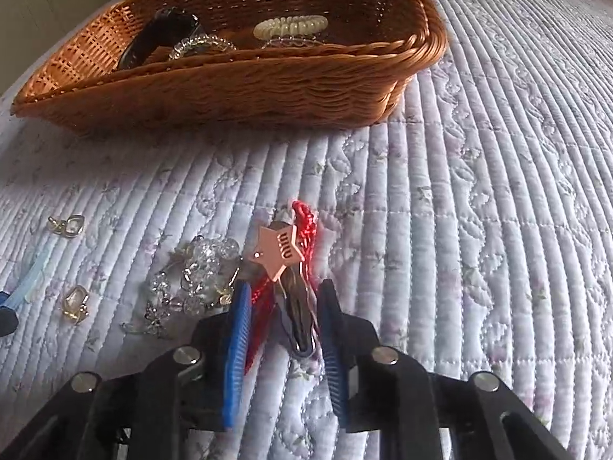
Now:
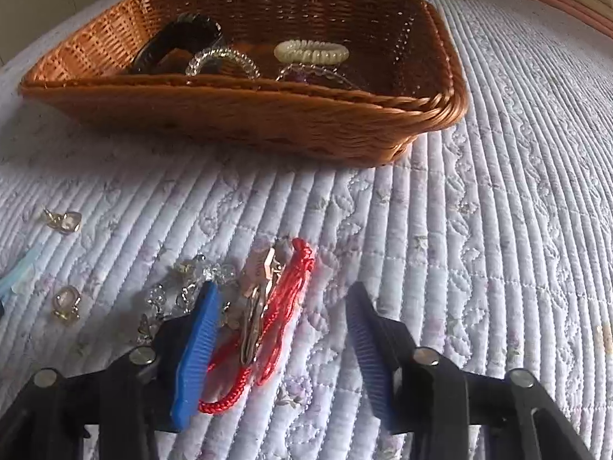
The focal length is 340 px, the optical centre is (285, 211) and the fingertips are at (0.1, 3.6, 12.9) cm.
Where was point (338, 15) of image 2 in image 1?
out of view
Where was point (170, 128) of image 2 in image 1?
[160, 120]
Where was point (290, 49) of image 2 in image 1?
[268, 26]
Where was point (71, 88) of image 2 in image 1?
[59, 97]
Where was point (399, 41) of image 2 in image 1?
[379, 3]
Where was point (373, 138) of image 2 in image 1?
[355, 92]
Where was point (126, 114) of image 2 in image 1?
[115, 113]
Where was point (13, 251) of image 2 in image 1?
[24, 263]
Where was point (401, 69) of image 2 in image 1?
[383, 29]
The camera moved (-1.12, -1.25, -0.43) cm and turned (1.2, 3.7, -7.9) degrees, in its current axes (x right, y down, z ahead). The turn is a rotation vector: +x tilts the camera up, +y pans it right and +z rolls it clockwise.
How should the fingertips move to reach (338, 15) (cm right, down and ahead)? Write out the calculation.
In image 1: out of view, so can't triangulate
Depth ~ 24.7 cm
Right of the camera ~ 4.4 cm
Down from the camera ~ -16.4 cm
From the fingertips = (right, down, depth) - fingertips = (4.4, -16.4, 24.7) - (0.1, 3.6, 12.9) = (4.3, -20.0, 11.8) cm
Between the fingers? no
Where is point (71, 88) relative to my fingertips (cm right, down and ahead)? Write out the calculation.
In image 1: (59, 97)
Lens distortion: too large to triangulate
Depth ~ 15.5 cm
Right of the camera ~ -12.2 cm
Down from the camera ~ -7.0 cm
From the fingertips = (right, down, depth) - fingertips = (-12.2, -7.0, 15.5) - (0.1, 3.6, 12.9) = (-12.3, -10.6, 2.6) cm
Between the fingers? no
